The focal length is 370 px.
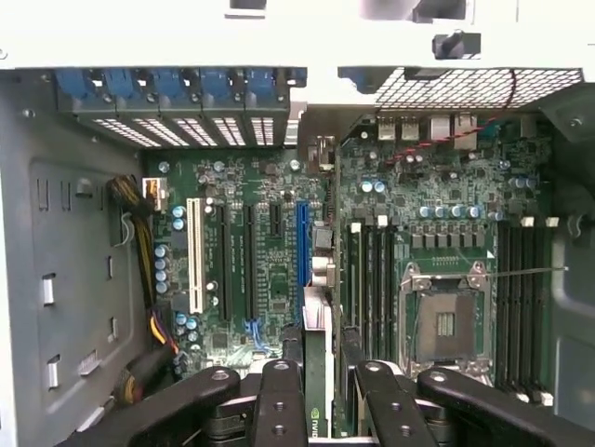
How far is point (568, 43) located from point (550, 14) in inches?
9.29

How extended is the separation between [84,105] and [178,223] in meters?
0.118

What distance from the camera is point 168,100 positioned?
17.1cm

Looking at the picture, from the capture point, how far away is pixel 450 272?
295 mm

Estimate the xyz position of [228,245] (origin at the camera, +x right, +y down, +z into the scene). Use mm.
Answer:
(-52, 13, 278)

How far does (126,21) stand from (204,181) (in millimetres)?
148

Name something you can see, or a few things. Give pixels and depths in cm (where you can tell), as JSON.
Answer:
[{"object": "CPU socket", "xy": [446, 320], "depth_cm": 29.6}, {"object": "gpu", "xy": [315, 358]}]

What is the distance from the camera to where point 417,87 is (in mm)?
202

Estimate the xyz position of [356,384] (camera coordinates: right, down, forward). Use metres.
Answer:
(0.017, 0.045, 0.105)

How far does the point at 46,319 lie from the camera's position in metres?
0.162

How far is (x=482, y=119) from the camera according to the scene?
0.895 ft

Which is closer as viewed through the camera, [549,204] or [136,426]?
[136,426]

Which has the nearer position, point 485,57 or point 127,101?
point 485,57

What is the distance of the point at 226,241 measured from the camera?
276 millimetres

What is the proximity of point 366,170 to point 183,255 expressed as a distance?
15.7 centimetres

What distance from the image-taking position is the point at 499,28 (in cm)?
13.9

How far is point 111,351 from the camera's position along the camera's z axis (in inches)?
8.86

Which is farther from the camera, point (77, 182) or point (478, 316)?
point (478, 316)
